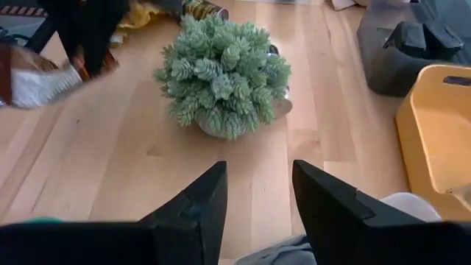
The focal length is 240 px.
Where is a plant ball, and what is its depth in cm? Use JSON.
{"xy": [224, 73], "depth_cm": 23.8}
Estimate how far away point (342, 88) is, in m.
0.388
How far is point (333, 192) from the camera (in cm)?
7.3
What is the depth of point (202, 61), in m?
0.223
